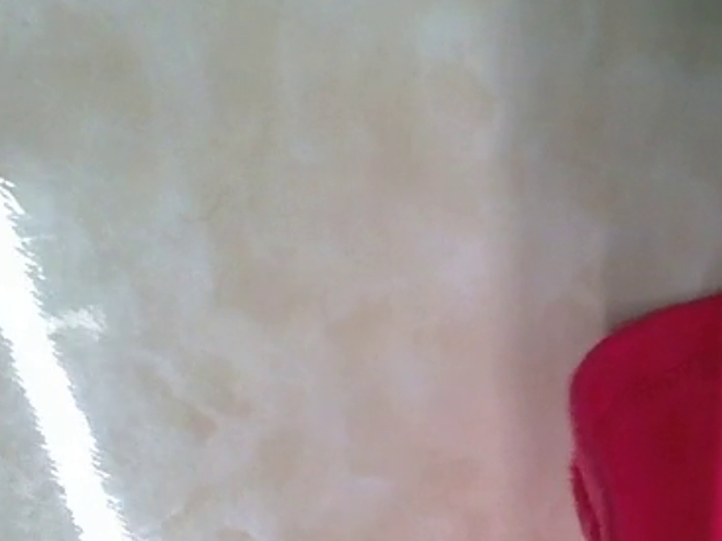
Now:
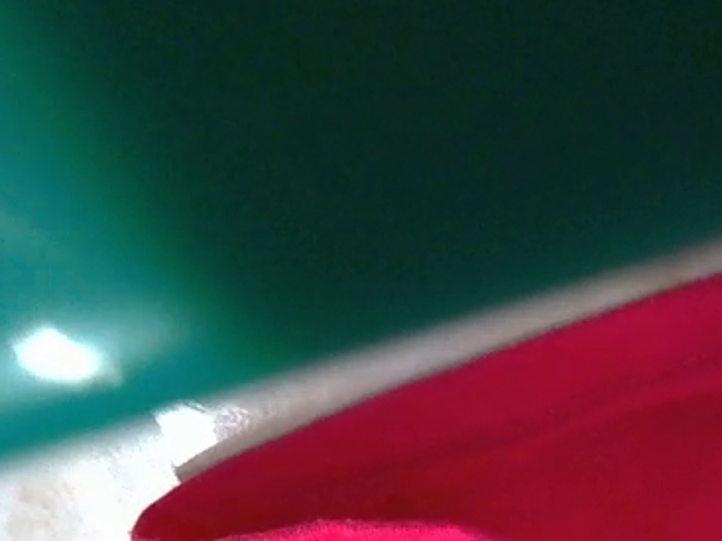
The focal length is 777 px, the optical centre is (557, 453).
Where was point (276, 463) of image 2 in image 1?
out of view
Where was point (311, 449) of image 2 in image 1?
out of view
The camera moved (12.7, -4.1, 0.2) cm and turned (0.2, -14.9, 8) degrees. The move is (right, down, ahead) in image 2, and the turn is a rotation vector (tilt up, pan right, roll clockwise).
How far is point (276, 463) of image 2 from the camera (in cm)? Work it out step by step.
In image 1: out of view, so can't triangulate
Depth by eye ≈ 13.0 cm
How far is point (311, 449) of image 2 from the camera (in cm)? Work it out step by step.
In image 1: out of view, so can't triangulate
Depth by eye ≈ 13.0 cm
